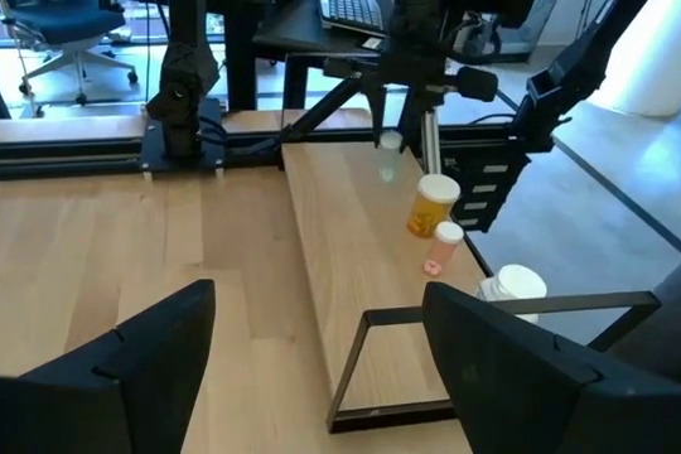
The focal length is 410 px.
Side of the white bottle at <516, 283> with respect to the end effector: left or right?
(A) right (B) left
Answer: A
Given the gripper's current pointing direction, how far ahead of the fingertips is the white bottle at <516, 283>?
(A) 987 mm (B) 95 mm (C) 452 mm (D) 207 mm
Answer: D
